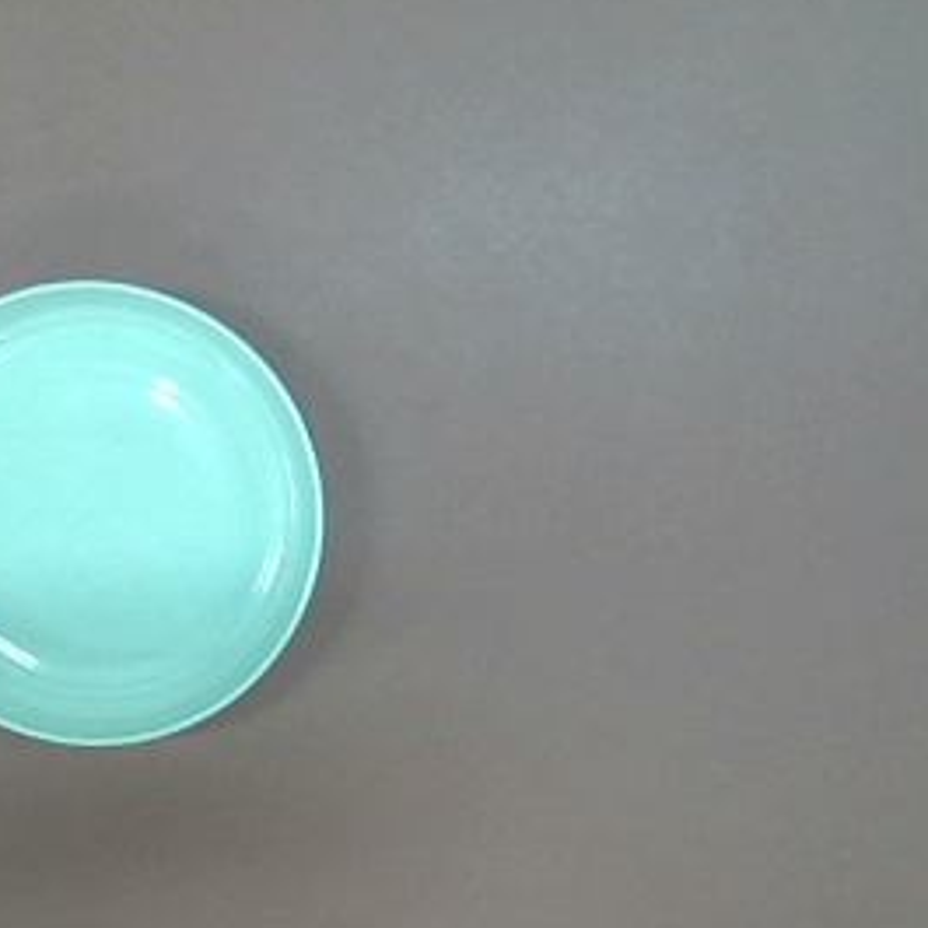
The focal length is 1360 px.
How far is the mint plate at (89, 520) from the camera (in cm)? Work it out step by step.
True size: about 19.9 cm
Edge pixels: (91, 281), (91, 744)
Size in pixels = 744 - 281 = 463 px
Depth = focal length * true size / size in pixels = 1360 * 19.9 / 463 = 58.5 cm
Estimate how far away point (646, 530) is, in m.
0.599
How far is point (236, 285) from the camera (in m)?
0.587
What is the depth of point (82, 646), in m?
0.607
